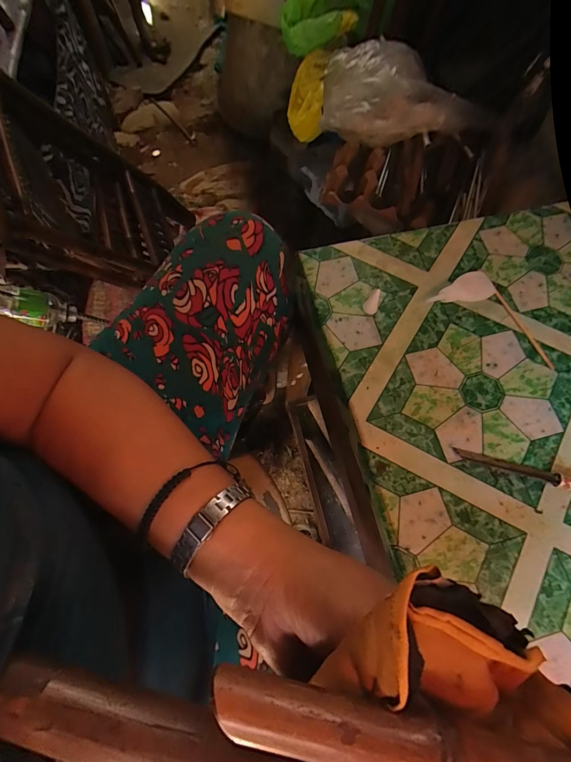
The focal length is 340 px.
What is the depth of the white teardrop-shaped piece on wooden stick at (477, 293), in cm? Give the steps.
Edge pixels: (428, 299), (554, 368)
Actual span ≈ 14.7 cm
Span in the image = sqrt((554 - 428)^2 + (368 - 299)^2) = 144 px
Distance = focal length * actual span / span in the image = 340 * 14.7 / 144 = 34.7 cm
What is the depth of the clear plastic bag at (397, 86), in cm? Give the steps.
Edge pixels: (322, 129), (476, 105)
Actual span ≈ 24.1 cm
Span in the image = sqrt((476 - 322)^2 + (129 - 105)^2) = 156 px
Distance = focal length * actual span / span in the image = 340 * 24.1 / 156 = 52.5 cm
